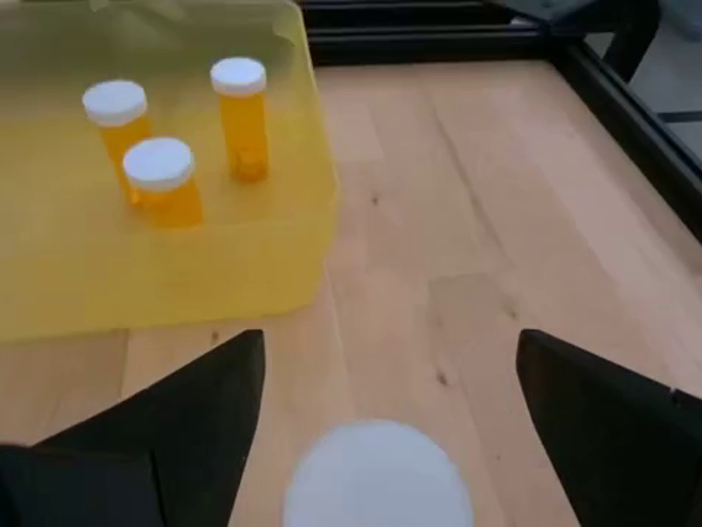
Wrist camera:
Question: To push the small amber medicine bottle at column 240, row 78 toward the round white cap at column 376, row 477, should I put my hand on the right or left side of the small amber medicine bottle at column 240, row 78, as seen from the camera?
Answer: Left.

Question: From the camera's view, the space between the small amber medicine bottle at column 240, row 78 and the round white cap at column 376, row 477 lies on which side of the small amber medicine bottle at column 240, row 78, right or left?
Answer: Right.

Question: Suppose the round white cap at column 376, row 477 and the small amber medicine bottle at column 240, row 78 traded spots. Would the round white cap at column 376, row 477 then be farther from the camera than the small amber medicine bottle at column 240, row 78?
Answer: Yes.

